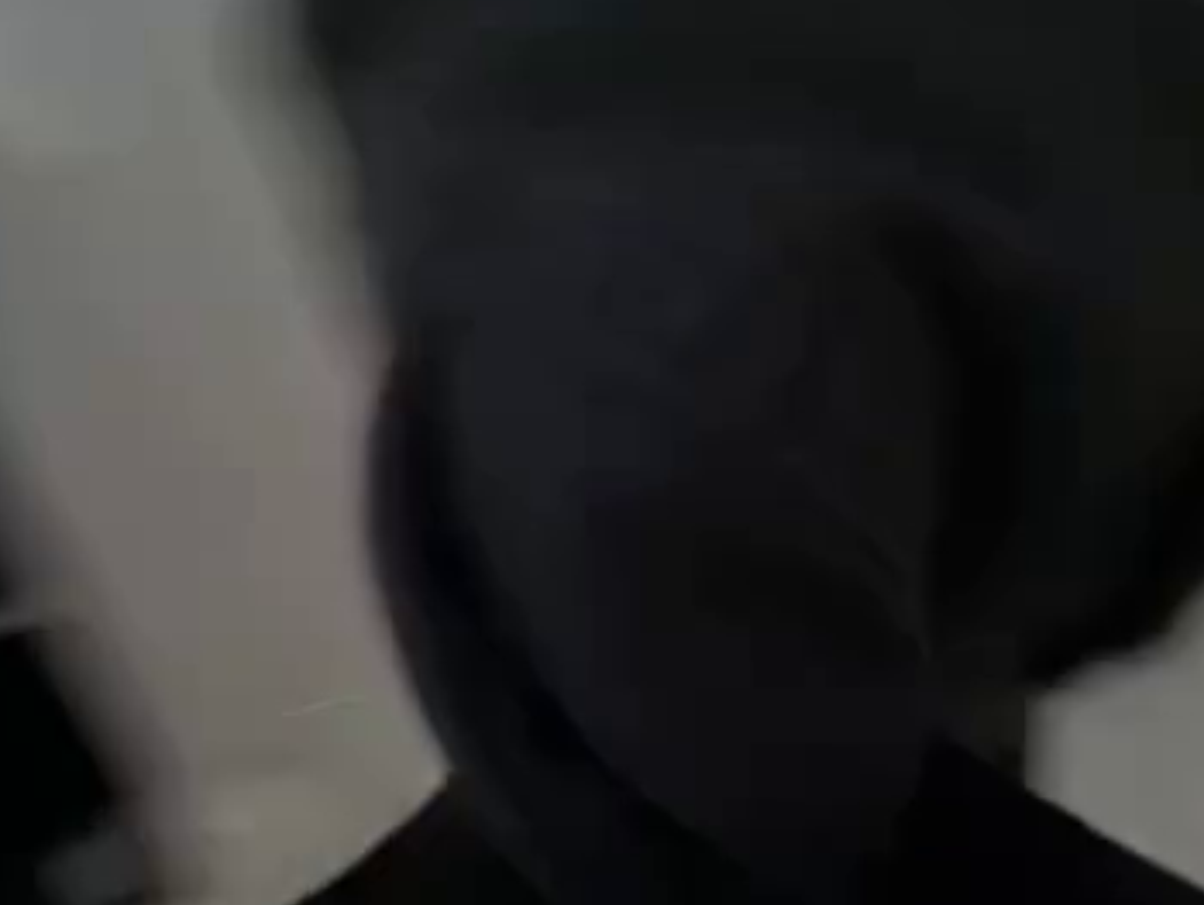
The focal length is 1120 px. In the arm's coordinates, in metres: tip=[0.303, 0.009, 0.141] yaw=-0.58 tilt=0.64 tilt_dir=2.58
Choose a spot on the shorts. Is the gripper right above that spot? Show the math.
Shorts: pixel (772, 714)
Where the gripper would land: (1085, 421)
Error right in the image ≈ 0.020 m, ignoring height (the point only appears left of the landing spot because of the viewpoint)
Error up in the image ≈ 0.021 m, ignoring height (the point only appears below the landing spot because of the viewpoint)
Image right, in the arm's axes = (cos(yaw), sin(yaw)) = (cos(-0.58), sin(-0.58)) = (0.836, -0.548)
Image up, in the arm's axes = (-sin(yaw), cos(yaw)) = (0.548, 0.836)
Move = error right · image right + error up · image up = 0.020 · (0.836, -0.548) + 0.021 · (0.548, 0.836) = (0.028, 0.007) m
Goal = tip + move = (0.303, 0.009) + (0.028, 0.007) = (0.331, 0.016) m
Length of the move = √(0.028² + 0.007²) = 0.029 m
Lined up (within 0.02 m)? 0.029 ≥ 0.02, so no
